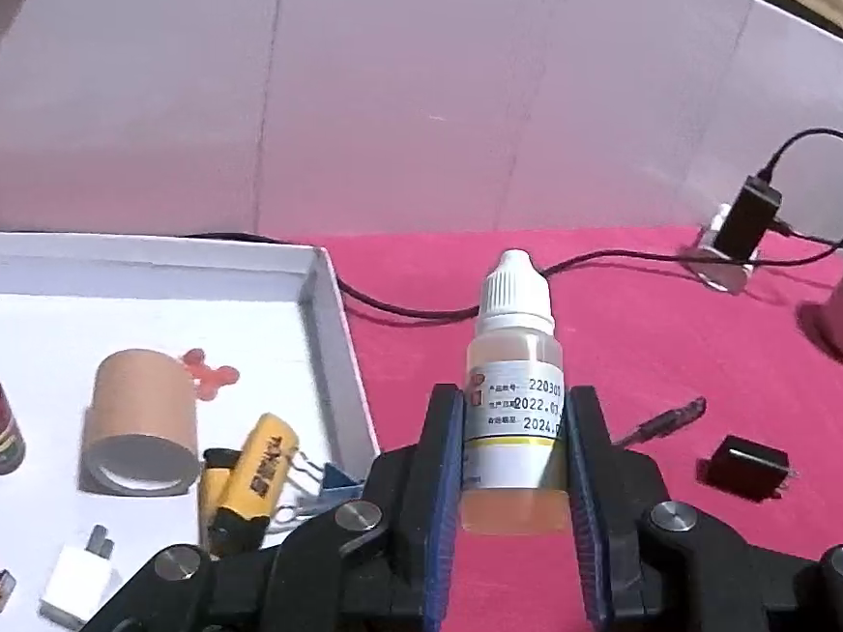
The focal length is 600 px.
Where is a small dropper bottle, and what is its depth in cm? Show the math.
Position in the image: (512, 328)
Edge pixels: (464, 391), (566, 391)
Apparent size = 566 − 464 = 102 px
True size ≈ 2.0 cm
Depth = focal length × true size / apparent size = 600 × 2.0 / 102 = 11.8 cm
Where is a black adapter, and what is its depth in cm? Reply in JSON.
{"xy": [744, 465], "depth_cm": 31.3}
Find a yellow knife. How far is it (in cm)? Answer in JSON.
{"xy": [261, 468], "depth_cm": 23.1}
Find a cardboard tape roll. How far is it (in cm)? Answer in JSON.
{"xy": [140, 424], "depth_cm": 19.9}
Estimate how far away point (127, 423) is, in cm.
19.6
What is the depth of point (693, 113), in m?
0.517
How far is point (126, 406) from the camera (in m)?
0.202
